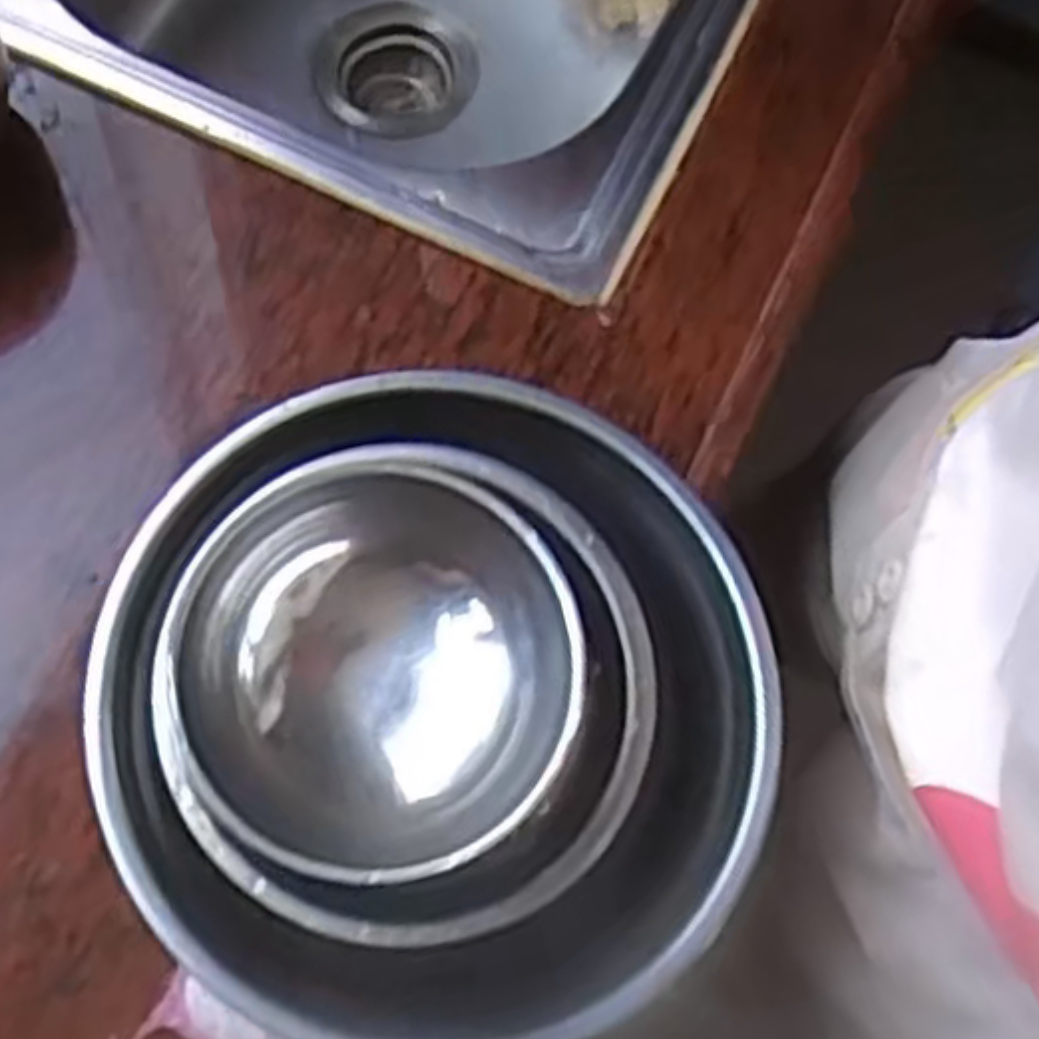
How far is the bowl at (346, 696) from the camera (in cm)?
39.9
